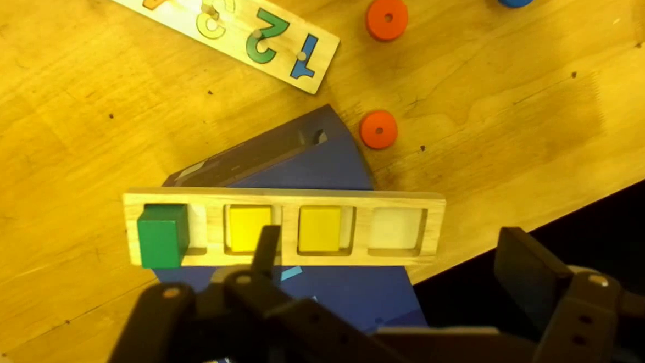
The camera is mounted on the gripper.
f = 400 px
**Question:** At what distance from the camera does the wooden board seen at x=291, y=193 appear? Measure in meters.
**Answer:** 0.27

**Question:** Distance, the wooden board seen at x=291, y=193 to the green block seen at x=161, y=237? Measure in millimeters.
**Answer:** 86

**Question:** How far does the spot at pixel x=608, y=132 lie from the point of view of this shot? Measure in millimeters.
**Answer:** 423

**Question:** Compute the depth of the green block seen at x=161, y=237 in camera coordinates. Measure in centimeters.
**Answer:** 24

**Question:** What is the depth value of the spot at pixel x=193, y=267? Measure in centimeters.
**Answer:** 29

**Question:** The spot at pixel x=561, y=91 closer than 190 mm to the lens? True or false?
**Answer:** false

